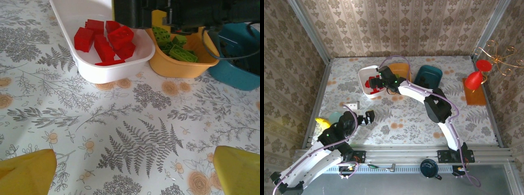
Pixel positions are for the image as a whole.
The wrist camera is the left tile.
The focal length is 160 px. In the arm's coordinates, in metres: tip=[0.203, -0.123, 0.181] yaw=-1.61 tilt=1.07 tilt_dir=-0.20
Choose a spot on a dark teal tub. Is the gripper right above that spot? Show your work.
Dark teal tub: at (240, 77)
Spot straight below the gripper: (103, 184)
Gap right in the picture ≈ 0.299 m
Gap up in the picture ≈ 0.225 m
Picture right, in the arm's axes = (cos(yaw), sin(yaw)) = (cos(-1.61), sin(-1.61)) = (-0.039, -0.999)
Picture up, in the arm's axes = (-sin(yaw), cos(yaw)) = (0.999, -0.039)
Move = gap right × picture right + gap up × picture up = 0.299 × (-0.039, -0.999) + 0.225 × (0.999, -0.039) = (0.213, -0.307) m
New position = tip + move = (0.203, -0.123) + (0.213, -0.307) = (0.416, -0.430) m
Distance to move = √(0.213² + (-0.307)²) = 0.374 m
Lined up (within 0.02 m)? 0.374 ≥ 0.02, so no
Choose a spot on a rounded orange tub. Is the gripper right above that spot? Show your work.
Rounded orange tub: at (178, 69)
Spot straight below the gripper: (103, 184)
Gap right in the picture ≈ 0.137 m
Gap up in the picture ≈ 0.215 m
Picture right, in the arm's axes = (cos(yaw), sin(yaw)) = (cos(-1.61), sin(-1.61)) = (-0.039, -0.999)
Picture up, in the arm's axes = (-sin(yaw), cos(yaw)) = (0.999, -0.039)
Move = gap right × picture right + gap up × picture up = 0.137 × (-0.039, -0.999) + 0.215 × (0.999, -0.039) = (0.209, -0.145) m
New position = tip + move = (0.203, -0.123) + (0.209, -0.145) = (0.412, -0.268) m
Distance to move = √(0.209² + (-0.145)²) = 0.254 m
Lined up (within 0.02 m)? 0.254 ≥ 0.02, so no
